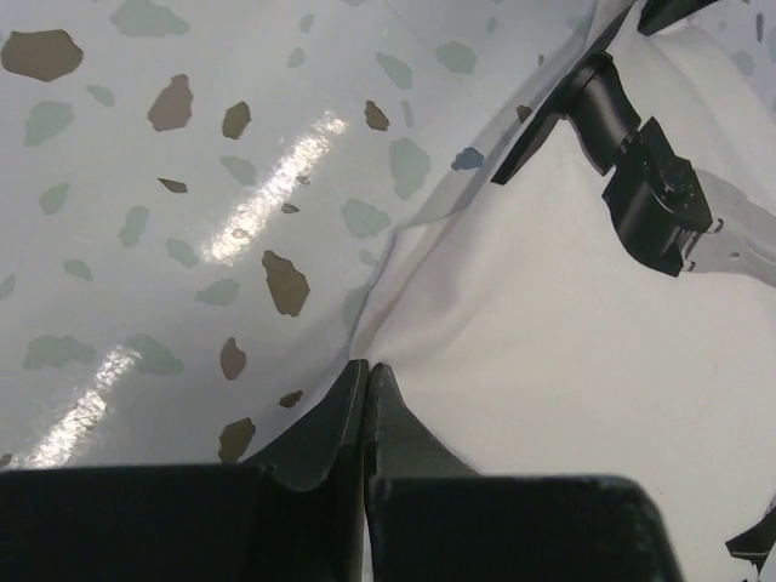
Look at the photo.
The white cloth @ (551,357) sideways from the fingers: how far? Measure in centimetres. 7.1 right
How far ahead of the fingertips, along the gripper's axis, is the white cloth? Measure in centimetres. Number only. 2.6
